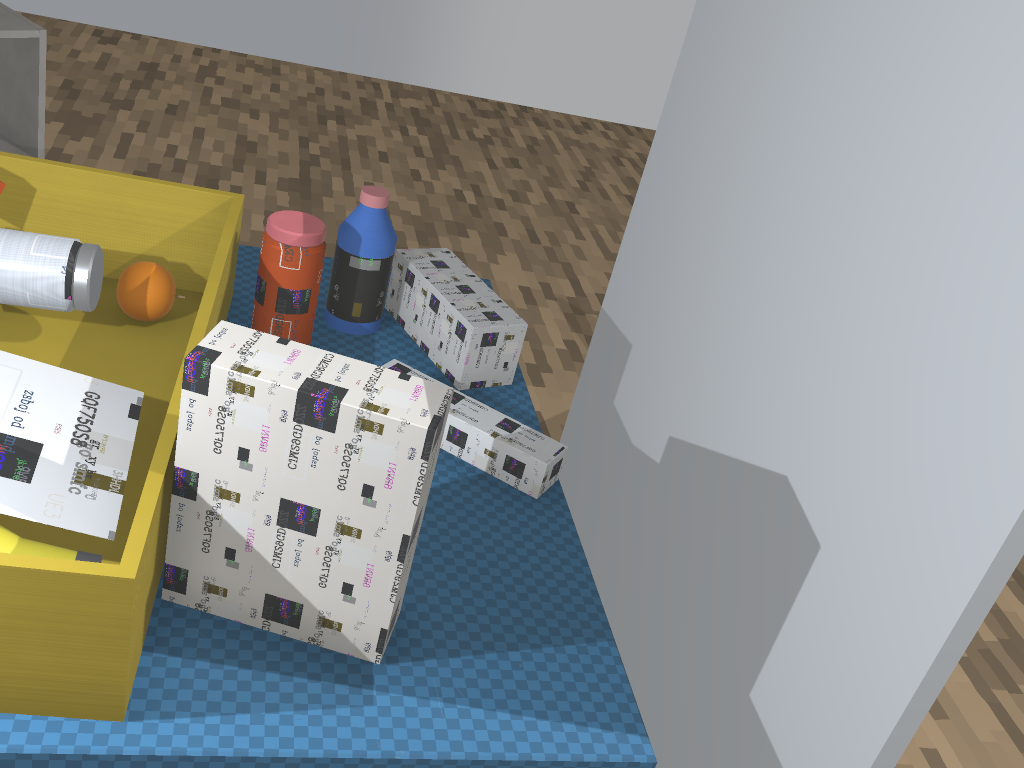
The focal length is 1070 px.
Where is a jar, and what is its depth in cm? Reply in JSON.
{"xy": [49, 271], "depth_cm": 94.1}
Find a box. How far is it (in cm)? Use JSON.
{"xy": [299, 488], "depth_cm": 70.4}
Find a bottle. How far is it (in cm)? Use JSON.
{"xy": [361, 266], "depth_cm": 112.9}
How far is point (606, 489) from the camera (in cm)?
135.3
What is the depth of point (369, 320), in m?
1.169
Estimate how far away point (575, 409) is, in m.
1.502
